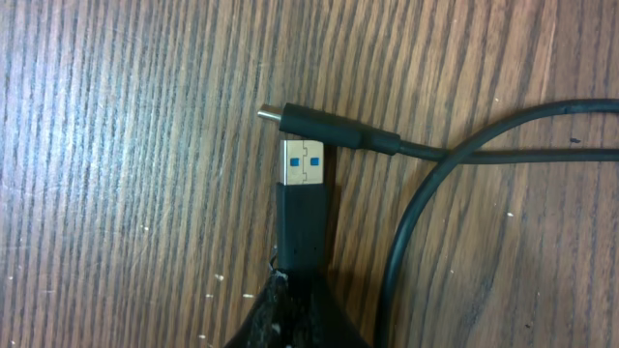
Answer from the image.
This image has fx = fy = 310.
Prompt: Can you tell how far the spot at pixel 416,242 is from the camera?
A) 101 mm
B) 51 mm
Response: A)

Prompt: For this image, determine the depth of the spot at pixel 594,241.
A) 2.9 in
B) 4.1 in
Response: B)

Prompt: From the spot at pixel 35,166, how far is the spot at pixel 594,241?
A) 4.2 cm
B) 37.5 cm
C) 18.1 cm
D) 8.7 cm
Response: C)

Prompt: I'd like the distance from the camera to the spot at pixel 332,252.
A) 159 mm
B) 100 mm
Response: B)

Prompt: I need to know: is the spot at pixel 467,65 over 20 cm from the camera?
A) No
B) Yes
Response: A)

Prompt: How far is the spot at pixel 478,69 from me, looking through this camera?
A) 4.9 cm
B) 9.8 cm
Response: B)

